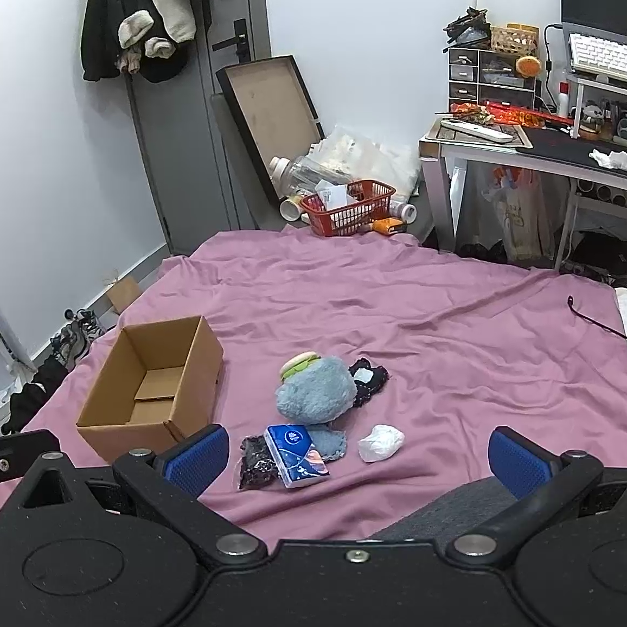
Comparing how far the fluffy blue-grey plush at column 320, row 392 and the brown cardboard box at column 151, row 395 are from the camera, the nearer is the fluffy blue-grey plush.
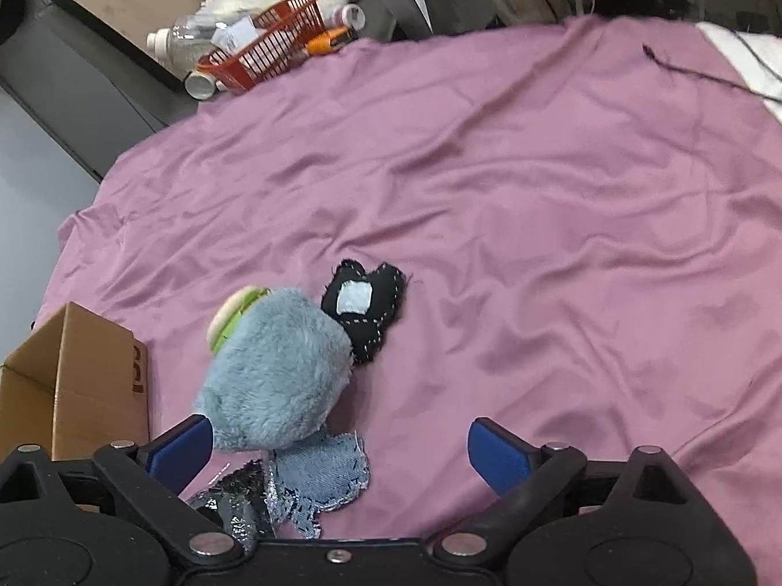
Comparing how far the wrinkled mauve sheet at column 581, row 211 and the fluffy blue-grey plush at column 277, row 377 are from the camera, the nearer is the fluffy blue-grey plush.
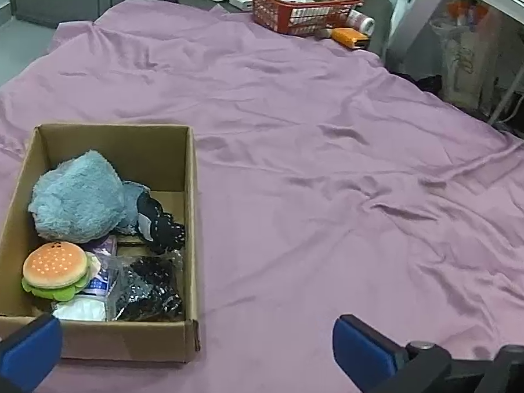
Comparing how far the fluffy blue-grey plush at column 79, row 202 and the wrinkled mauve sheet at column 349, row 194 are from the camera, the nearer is the fluffy blue-grey plush.
